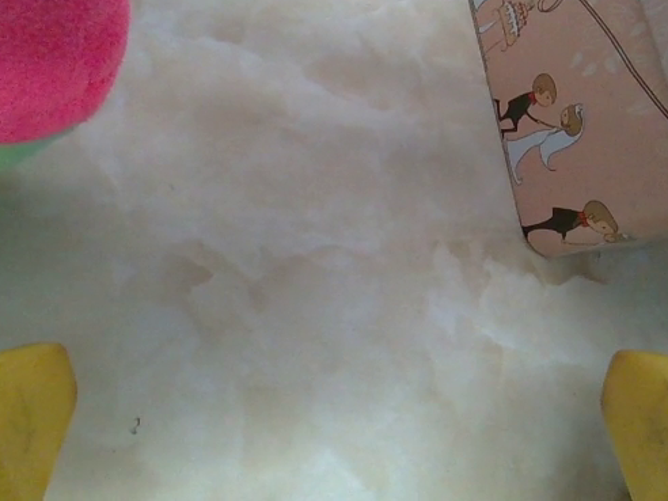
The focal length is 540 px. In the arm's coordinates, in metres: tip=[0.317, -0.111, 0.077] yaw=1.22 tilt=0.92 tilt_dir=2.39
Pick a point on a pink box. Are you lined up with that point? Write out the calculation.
Pink box: at (614, 25)
Spot straight below the gripper: (232, 377)
Gap right in the image ≈ 0.098 m
Gap up in the image ≈ 0.107 m
Image right, in the arm's axes = (cos(yaw), sin(yaw)) = (cos(1.22), sin(1.22)) = (0.344, 0.939)
Image up, in the arm's axes = (-sin(yaw), cos(yaw)) = (-0.939, 0.344)
Move = gap right × image right + gap up × image up = 0.098 × (0.344, 0.939) + 0.107 × (-0.939, 0.344) = (-0.067, 0.129) m
Target = tip + move = (0.317, -0.111) + (-0.067, 0.129) = (0.250, 0.018) m
Length of the move = √((-0.067)² + 0.129²) = 0.145 m
Lined up (within 0.02 m)? 0.145 ≥ 0.02, so no
